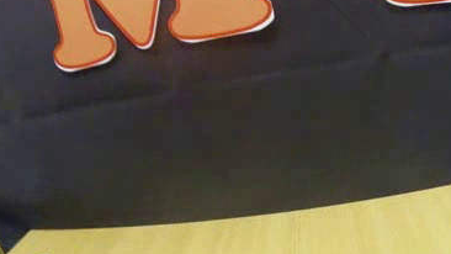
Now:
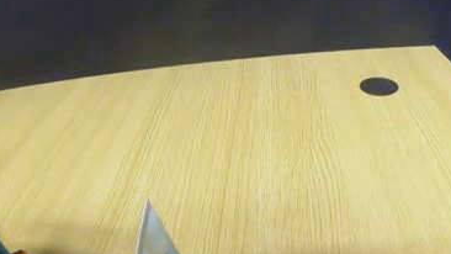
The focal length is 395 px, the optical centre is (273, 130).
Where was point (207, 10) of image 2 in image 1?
[326, 163]
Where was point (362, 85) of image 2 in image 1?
out of view
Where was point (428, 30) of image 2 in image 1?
out of view
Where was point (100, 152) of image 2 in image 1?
out of view
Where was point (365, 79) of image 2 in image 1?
out of view
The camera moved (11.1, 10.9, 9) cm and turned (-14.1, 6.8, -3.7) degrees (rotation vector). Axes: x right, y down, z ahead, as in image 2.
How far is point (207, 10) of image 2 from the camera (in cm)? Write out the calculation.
Match in image 1: (326, 163)
Lens distortion: too large to triangulate
Estimated depth ≈ 56.8 cm
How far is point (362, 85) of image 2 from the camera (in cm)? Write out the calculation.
Match in image 1: out of view, so can't triangulate
Estimated depth ≈ 52.2 cm
